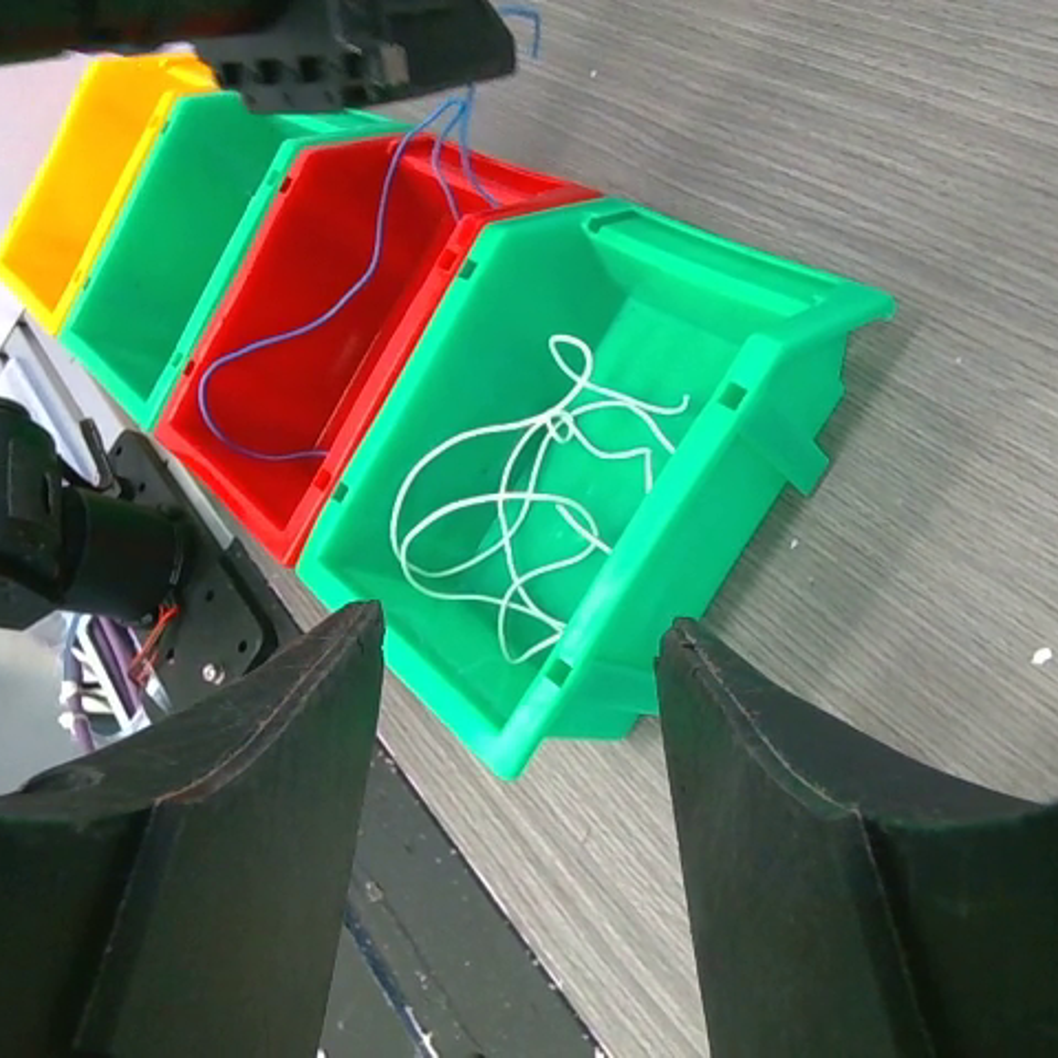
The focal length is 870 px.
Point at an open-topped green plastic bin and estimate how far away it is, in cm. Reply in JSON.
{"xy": [697, 320], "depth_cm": 31.7}
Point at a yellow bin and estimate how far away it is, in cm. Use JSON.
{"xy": [124, 98], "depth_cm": 50.0}
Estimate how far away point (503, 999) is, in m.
0.311
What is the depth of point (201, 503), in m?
0.472
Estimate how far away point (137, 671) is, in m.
0.459
